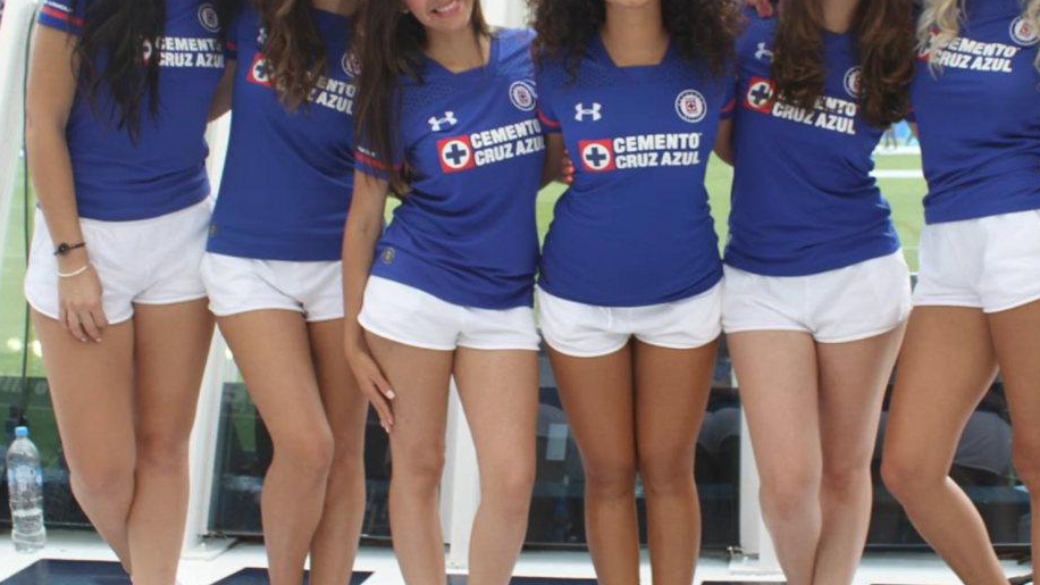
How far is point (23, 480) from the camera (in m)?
4.086
